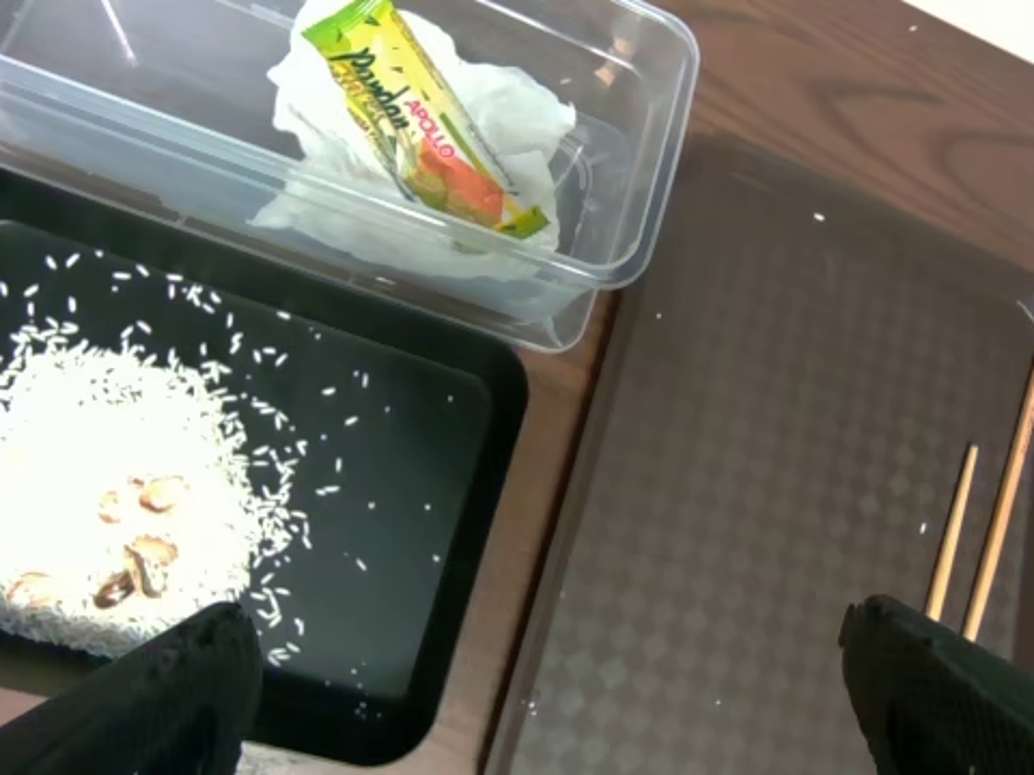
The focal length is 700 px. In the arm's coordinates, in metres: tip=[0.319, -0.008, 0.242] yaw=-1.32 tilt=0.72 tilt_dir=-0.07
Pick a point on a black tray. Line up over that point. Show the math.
Black tray: pixel (347, 711)
Spot straight below the gripper: (402, 570)
Offset right in the image ≈ -0.021 m
Offset up in the image ≈ -0.061 m
Image right, in the arm's axes = (cos(yaw), sin(yaw)) = (cos(-1.32), sin(-1.32)) = (0.248, -0.969)
Image up, in the arm's axes = (-sin(yaw), cos(yaw)) = (0.969, 0.248)
Move = offset right × image right + offset up × image up = -0.021 × (0.248, -0.969) + (-0.061) × (0.969, 0.248) = (-0.064, 0.005) m
Goal = tip + move = (0.319, -0.008) + (-0.064, 0.005) = (0.255, -0.003) m
Length of the move = √((-0.064)² + 0.005²) = 0.064 m
Lined up before the move (within 0.02 m)? 0.064 ≥ 0.02, so no
